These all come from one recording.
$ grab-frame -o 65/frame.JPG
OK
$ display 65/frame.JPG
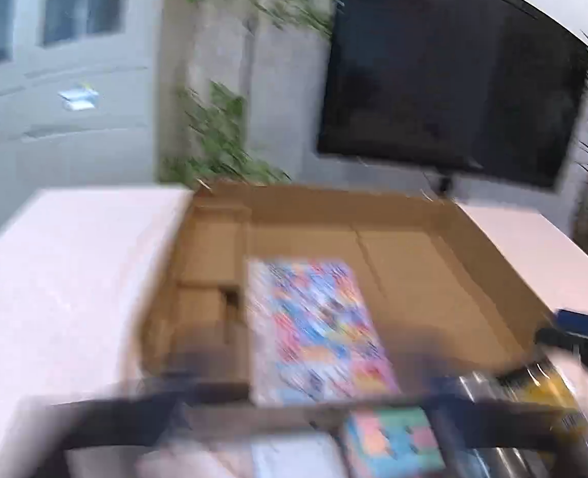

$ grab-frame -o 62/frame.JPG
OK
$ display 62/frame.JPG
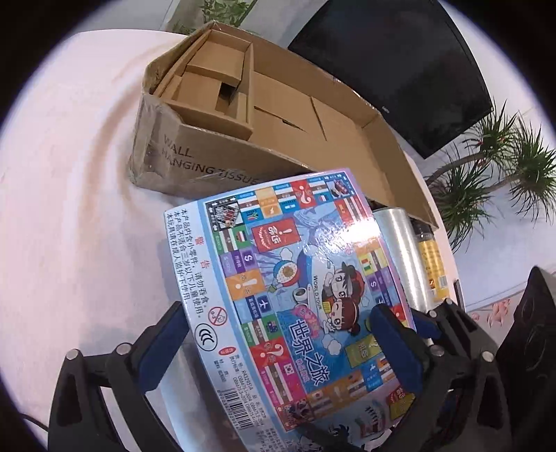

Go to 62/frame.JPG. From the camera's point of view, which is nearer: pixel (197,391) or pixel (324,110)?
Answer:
Pixel (197,391).
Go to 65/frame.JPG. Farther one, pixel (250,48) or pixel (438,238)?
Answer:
Pixel (250,48).
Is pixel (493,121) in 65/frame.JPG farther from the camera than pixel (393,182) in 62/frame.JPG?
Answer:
Yes.
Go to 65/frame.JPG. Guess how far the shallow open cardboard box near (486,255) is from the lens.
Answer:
38.7 cm.
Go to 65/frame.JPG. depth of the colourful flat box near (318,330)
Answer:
27.9 cm.
